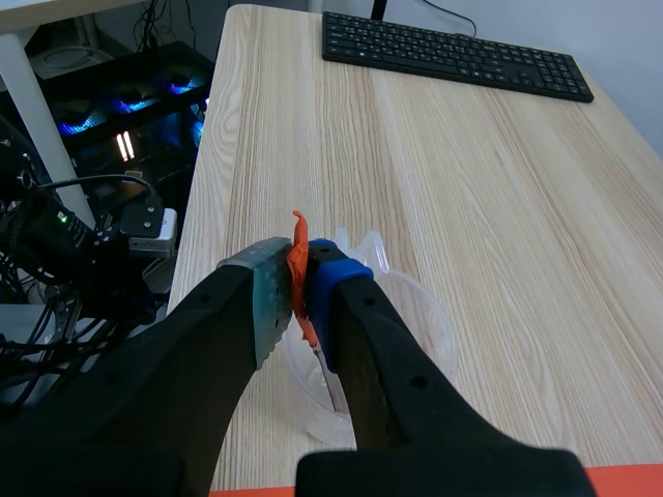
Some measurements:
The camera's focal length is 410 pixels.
Q: Which of the two, the surface at x=522, y=60 or the surface at x=137, y=356, is further from the camera?
(A) the surface at x=522, y=60
(B) the surface at x=137, y=356
A: A
Q: how far is the surface at x=132, y=388 from the surface at x=137, y=356 in real life
[m]
A: 0.008 metres
Q: I need to know which is nearer the camera, the surface at x=251, y=146 or the surface at x=641, y=458.
(A) the surface at x=251, y=146
(B) the surface at x=641, y=458
A: B
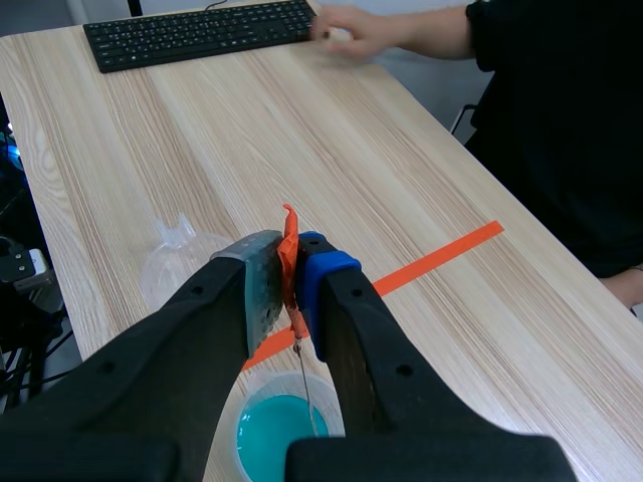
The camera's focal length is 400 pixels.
Q: Which of the two, the black keyboard seen at x=202, y=33 or the surface at x=23, y=125, is further from the camera?
(A) the black keyboard seen at x=202, y=33
(B) the surface at x=23, y=125
A: A
Q: how far is the surface at x=53, y=274 from the black keyboard seen at x=202, y=33 in real life
(A) 0.789 metres
(B) 0.471 metres
A: B
Q: I need to know which is nearer the camera, the surface at x=325, y=340 or the surface at x=298, y=160.
(A) the surface at x=298, y=160
(B) the surface at x=325, y=340
A: B
